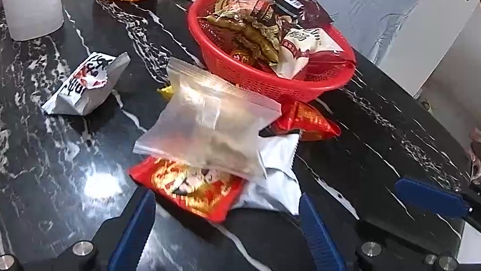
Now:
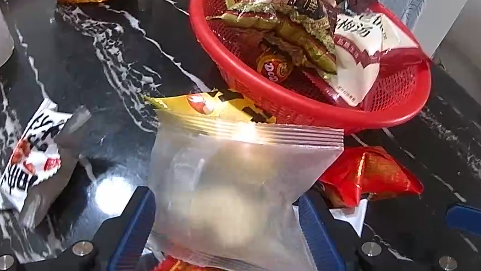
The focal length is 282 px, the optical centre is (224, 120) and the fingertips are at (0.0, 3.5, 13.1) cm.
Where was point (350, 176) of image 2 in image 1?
[286, 115]
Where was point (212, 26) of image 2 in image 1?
[200, 23]
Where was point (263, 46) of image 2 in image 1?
[234, 42]
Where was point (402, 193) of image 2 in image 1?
[324, 133]
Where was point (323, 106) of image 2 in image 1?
[267, 74]
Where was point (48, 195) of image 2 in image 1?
[93, 101]
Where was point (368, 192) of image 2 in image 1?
[299, 128]
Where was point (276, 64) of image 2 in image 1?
[241, 56]
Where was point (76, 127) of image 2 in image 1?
[120, 64]
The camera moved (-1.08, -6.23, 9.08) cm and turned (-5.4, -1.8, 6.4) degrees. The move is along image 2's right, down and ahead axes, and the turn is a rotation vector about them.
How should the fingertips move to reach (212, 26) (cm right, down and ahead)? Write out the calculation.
In image 1: (200, 23)
Lens distortion: too large to triangulate
Depth ≈ 15.4 cm
Right of the camera ≈ -0.7 cm
Down from the camera ≈ -5.3 cm
From the fingertips = (right, down, depth) - fingertips = (-0.7, -5.3, 15.4) - (0.0, 3.5, 13.1) = (-0.7, -8.8, 2.3) cm
Between the fingers? no
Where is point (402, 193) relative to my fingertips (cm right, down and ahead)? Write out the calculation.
In image 1: (324, 133)
Lens distortion: too large to triangulate
Depth ≈ 13.6 cm
Right of the camera ≈ 10.3 cm
Down from the camera ≈ 4.2 cm
From the fingertips = (right, down, depth) - fingertips = (10.3, 4.2, 13.6) - (0.0, 3.5, 13.1) = (10.3, 0.7, 0.5) cm
Between the fingers? no
